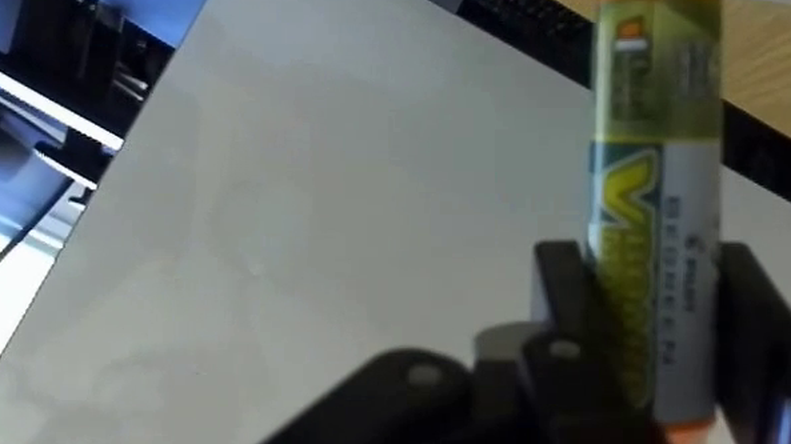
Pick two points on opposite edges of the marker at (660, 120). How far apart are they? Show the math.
Real size ≈ 2.0 cm
Edges: (595, 119), (720, 122)
Size in the image = √((720 − 595)² + (122 − 119)²) = 125 px
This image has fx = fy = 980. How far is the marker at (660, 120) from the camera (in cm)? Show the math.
Depth = focal length × real size ÷ size in the image = 980 × 2.0 ÷ 125 = 15.7 cm
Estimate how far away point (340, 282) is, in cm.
64.0
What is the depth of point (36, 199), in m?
2.851
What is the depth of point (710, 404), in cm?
15.4
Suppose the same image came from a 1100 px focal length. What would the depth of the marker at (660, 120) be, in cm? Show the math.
Depth = focal length × real size ÷ size in the image = 1100 × 2.0 ÷ 125 = 17.6 cm
